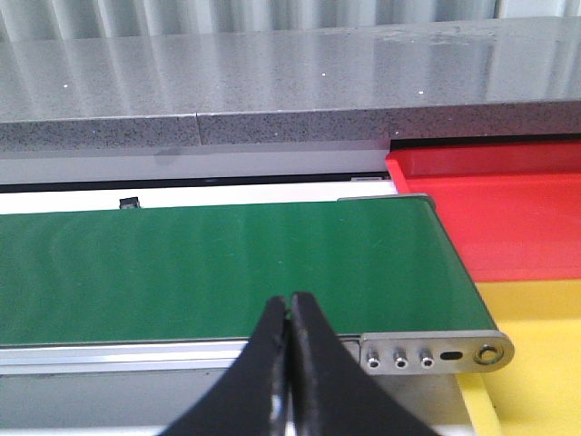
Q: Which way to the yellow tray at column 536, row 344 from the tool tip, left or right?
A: right
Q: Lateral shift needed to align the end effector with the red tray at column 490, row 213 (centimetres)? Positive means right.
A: 20.3
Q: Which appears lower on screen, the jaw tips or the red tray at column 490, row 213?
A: the jaw tips
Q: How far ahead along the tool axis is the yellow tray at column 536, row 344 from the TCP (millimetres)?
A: 160
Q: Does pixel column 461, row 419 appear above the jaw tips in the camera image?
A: no
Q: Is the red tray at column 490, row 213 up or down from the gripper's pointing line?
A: down
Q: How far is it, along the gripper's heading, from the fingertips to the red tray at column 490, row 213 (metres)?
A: 0.335
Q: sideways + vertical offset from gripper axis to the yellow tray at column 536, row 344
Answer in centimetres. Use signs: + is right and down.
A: (16.7, 12.6)
